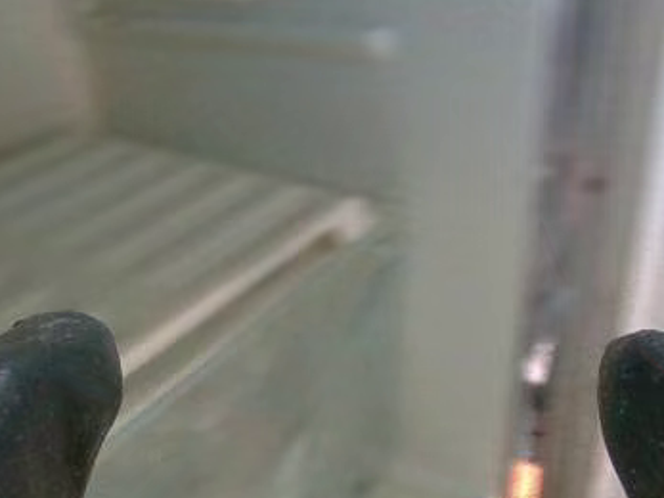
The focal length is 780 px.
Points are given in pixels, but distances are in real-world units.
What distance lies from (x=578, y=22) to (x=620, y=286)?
14.6 centimetres

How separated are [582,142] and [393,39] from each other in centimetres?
11.9

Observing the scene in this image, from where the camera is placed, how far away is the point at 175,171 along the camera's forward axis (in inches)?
19.06

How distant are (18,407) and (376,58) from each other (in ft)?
1.34

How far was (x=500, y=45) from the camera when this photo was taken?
42.0 cm

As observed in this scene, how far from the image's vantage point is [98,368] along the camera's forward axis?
0.09 m

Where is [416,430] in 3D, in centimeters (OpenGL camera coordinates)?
(6.2, -13.4, -56.3)

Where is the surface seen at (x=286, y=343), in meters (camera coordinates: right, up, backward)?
(-0.025, -0.052, -0.416)

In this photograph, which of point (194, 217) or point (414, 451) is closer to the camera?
point (194, 217)

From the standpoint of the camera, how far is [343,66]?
46.8 centimetres

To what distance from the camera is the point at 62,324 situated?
8.9cm

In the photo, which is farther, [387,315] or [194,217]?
[387,315]

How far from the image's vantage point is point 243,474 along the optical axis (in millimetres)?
415

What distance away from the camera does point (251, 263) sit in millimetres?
383

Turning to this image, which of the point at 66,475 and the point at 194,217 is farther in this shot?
the point at 194,217

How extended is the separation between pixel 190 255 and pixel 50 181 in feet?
0.47

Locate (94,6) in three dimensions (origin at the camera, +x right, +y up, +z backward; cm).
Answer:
(-16.4, 16.6, -54.0)

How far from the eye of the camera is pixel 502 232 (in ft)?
1.53

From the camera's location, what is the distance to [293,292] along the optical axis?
406 millimetres

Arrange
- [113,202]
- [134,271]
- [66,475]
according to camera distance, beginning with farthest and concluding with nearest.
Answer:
1. [113,202]
2. [134,271]
3. [66,475]

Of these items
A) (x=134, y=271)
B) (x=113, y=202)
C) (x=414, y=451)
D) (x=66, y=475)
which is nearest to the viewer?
(x=66, y=475)

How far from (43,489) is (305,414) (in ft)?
1.28

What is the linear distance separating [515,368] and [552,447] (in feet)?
0.22
